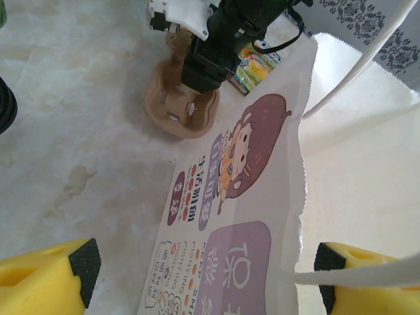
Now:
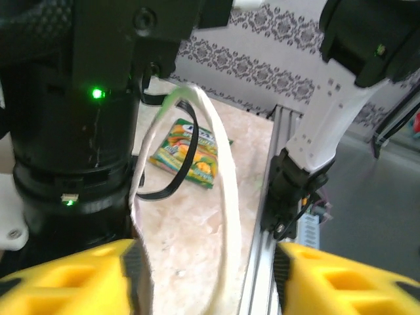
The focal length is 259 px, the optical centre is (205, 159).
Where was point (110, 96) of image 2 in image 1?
moved
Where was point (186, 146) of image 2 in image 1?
[257, 63]
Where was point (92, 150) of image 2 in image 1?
moved
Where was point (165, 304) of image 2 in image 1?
hidden
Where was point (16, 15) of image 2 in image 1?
moved
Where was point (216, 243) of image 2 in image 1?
hidden
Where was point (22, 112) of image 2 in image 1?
moved
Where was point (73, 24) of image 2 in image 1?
moved
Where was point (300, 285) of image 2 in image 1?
on the gripper
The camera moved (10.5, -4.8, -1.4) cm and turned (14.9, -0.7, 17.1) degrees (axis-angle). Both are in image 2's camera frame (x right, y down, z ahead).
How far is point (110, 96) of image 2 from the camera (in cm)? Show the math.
In image 1: it moved, so can't triangulate
Depth ≈ 10.1 cm
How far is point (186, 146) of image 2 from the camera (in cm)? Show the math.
In image 1: (257, 63)
Lens distortion: small
With the camera's turn undone = (257, 63) rotated by (-14.9, 0.7, -17.1) degrees = (238, 123)
Disparity in x = 238 − 186 = 52 px
Pixels from centre = 238 − 205 = 33 px
Depth = (focal length × move right − pixels from centre × move ahead) / disparity = (259 × 10.5 − 33 × (-1.4)) / 52 = (2719.5 − (-46.2)) / 52 = 2765.7 / 52 = 53.2 cm
